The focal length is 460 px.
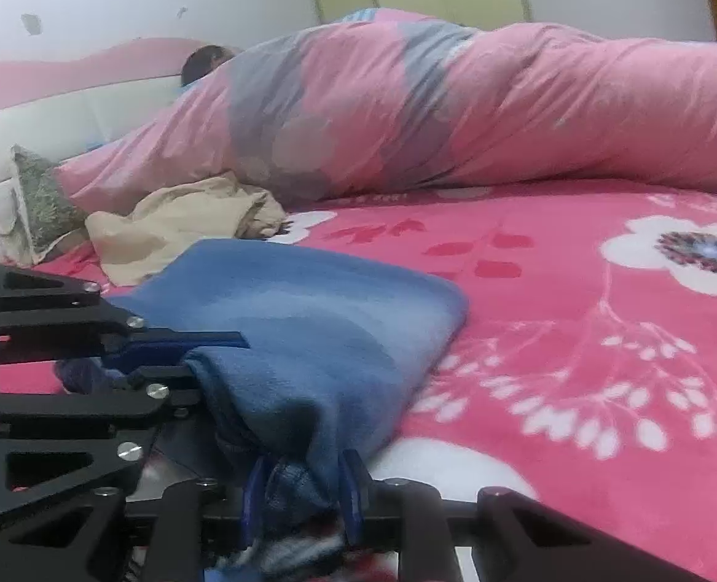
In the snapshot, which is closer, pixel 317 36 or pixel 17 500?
pixel 17 500

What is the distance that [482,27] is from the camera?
1910 millimetres

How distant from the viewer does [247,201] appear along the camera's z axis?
0.648 meters

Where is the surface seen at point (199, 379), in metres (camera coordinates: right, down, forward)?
(-0.057, 0.031, 0.155)

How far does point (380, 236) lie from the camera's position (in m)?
0.574

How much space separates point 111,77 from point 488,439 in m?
1.478

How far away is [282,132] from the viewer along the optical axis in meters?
0.707

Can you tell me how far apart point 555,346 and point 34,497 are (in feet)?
0.918

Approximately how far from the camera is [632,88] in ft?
1.787

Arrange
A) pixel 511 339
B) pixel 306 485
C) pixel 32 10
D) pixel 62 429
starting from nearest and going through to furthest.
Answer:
1. pixel 62 429
2. pixel 306 485
3. pixel 511 339
4. pixel 32 10

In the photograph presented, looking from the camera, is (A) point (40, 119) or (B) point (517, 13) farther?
(B) point (517, 13)

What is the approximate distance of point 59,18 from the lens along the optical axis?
1001 mm

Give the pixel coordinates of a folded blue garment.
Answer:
[324, 312]

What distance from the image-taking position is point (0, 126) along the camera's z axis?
850mm

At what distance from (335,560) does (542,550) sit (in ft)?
0.345

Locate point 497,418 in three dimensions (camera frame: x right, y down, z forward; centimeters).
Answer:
(7.0, 6.1, 21.5)

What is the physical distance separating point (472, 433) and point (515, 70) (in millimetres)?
587

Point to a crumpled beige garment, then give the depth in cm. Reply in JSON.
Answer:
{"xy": [183, 220], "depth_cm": 61.8}

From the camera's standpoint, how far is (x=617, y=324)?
0.940 feet
